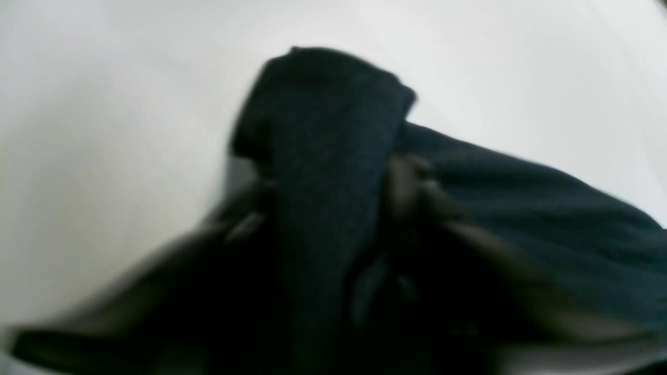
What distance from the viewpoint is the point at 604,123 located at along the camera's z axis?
0.616ft

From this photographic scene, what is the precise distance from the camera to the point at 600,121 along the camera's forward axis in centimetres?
18.7
